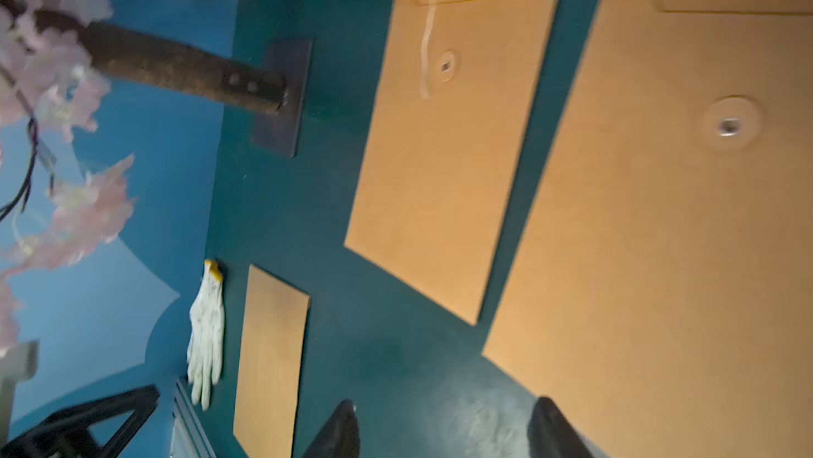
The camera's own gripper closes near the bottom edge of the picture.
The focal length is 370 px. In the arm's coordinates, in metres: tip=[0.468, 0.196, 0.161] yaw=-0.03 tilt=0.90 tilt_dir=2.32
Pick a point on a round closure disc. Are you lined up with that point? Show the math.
Round closure disc: at (730, 124)
Spot straight below the gripper: (621, 339)
Error right in the image ~ 0.055 m
Error up in the image ~ 0.100 m
Image right, in the arm's axes = (cos(yaw), sin(yaw)) = (cos(-0.03), sin(-0.03)) = (1.000, -0.030)
Image up, in the arm's axes = (-sin(yaw), cos(yaw)) = (0.030, 1.000)
Move = error right * image right + error up * image up = 0.055 * (1.000, -0.030) + 0.100 * (0.030, 1.000) = (0.058, 0.098) m
Target = tip + move = (0.468, 0.196) + (0.058, 0.098) = (0.526, 0.294) m
Distance to move = sqrt(0.058**2 + 0.098**2) = 0.114 m
Lined up (within 0.02 m)? 0.114 >= 0.02, so no
